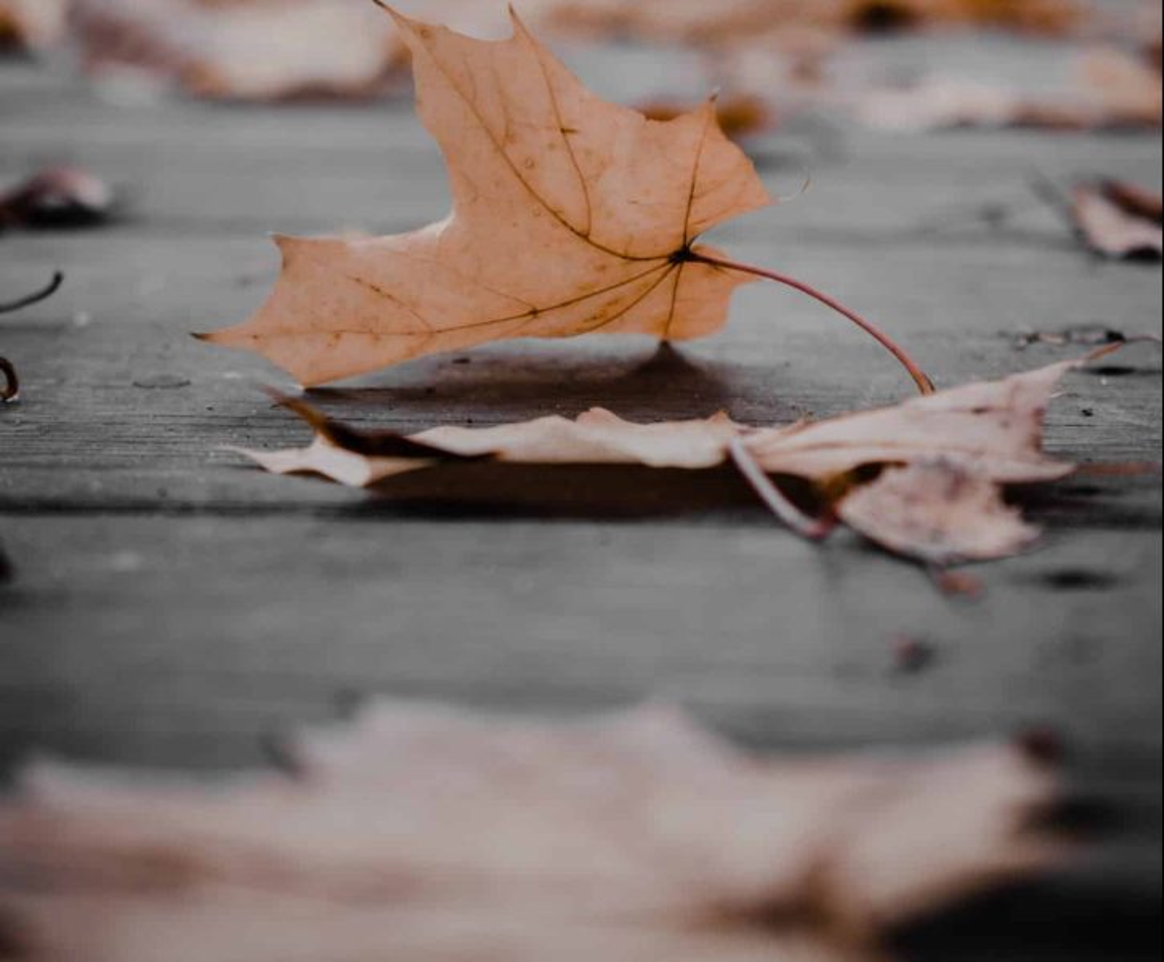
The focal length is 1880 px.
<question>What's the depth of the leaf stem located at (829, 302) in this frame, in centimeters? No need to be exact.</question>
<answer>Maybe 32 cm.</answer>
